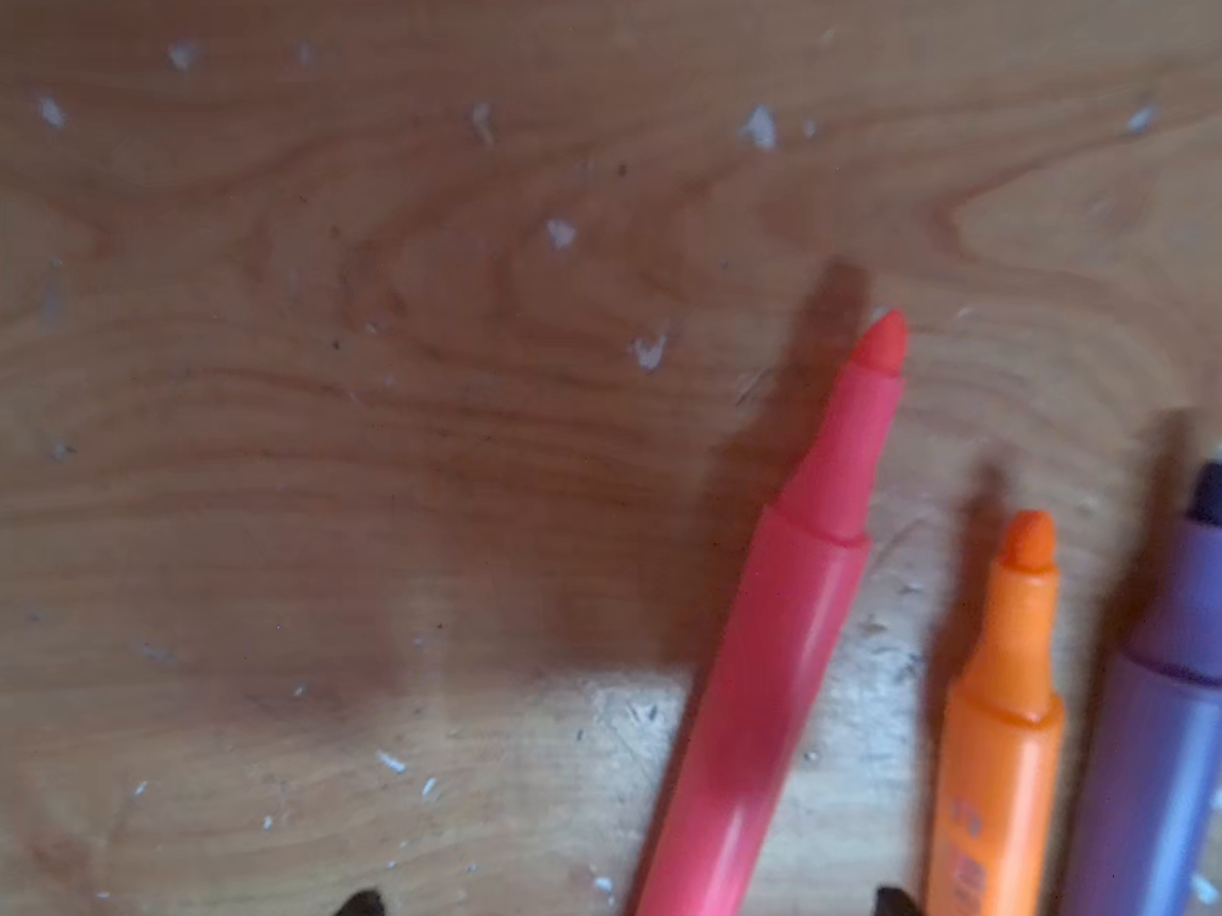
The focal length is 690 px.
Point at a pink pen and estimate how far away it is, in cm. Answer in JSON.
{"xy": [813, 544], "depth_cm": 8.8}
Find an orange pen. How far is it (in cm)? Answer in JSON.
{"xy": [1005, 707], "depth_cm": 9.6}
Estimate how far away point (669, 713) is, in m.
0.109
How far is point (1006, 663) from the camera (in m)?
0.095
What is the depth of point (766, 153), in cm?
8.4
